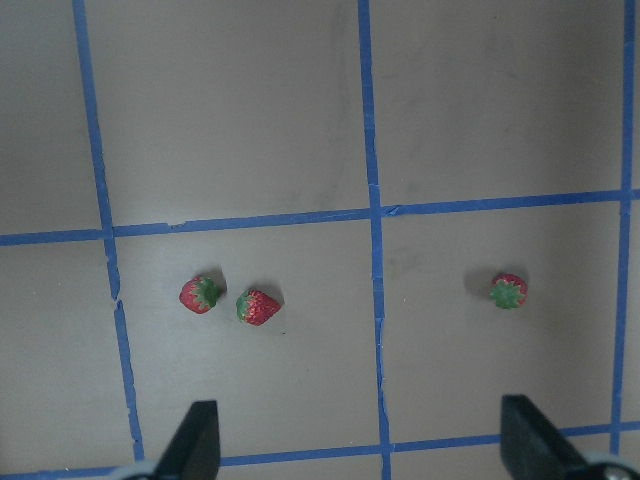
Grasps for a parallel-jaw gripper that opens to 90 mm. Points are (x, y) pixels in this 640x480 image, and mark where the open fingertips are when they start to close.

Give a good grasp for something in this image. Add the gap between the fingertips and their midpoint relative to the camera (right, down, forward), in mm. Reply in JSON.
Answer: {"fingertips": [[177, 275], [225, 309]], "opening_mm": 53, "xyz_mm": [-110, 47, 425]}

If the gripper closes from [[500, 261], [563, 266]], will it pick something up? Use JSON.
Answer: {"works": false, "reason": "misses"}

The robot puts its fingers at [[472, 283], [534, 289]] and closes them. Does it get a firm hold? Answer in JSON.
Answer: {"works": true}

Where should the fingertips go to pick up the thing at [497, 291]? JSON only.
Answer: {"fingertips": [[485, 312], [519, 263]]}

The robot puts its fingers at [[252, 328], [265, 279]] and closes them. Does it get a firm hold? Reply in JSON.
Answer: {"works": true}

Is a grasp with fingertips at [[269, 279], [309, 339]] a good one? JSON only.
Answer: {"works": false, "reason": "slips"}

